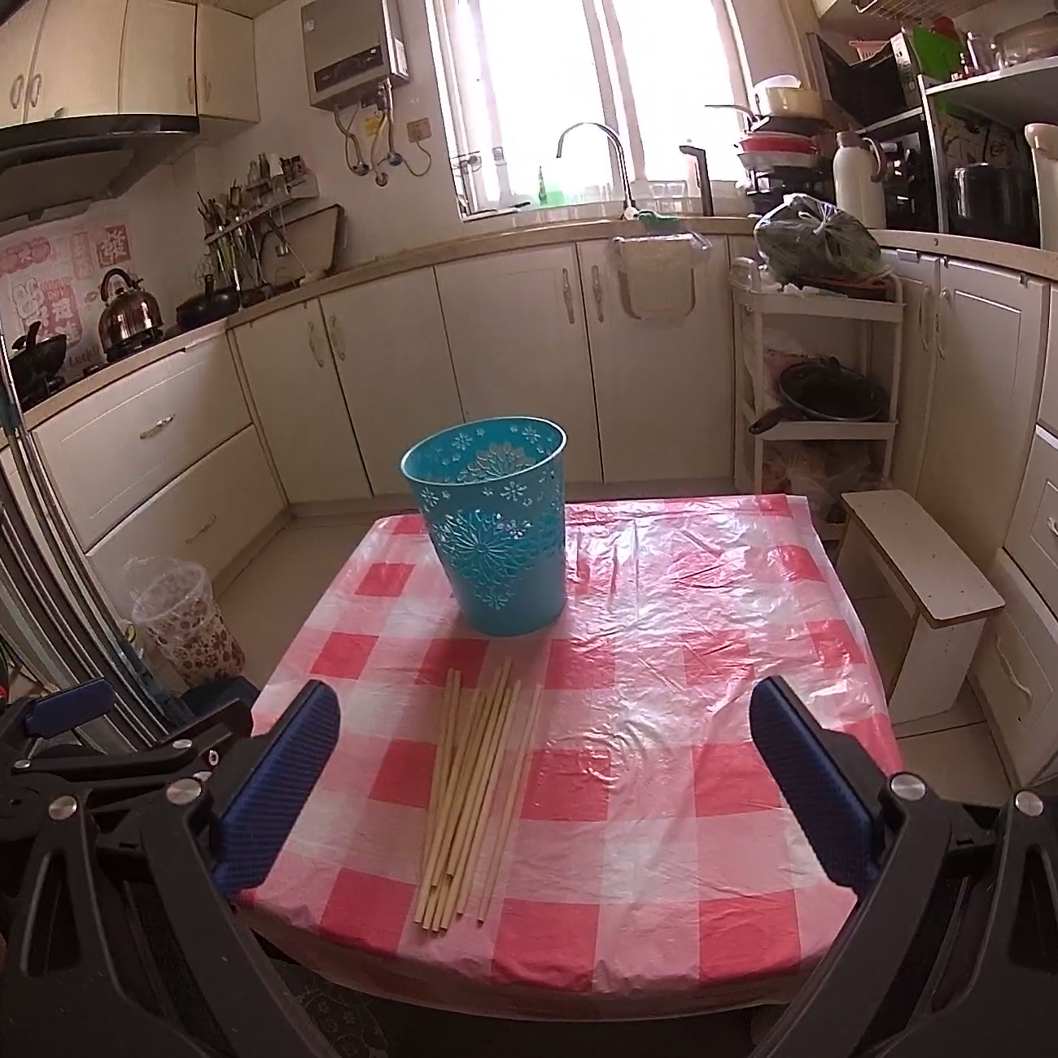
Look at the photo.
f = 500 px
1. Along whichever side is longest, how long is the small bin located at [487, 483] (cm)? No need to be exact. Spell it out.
Nineteen centimetres
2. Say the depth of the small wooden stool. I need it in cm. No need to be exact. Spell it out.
Seventy-one centimetres
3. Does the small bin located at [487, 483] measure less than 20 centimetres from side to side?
Yep
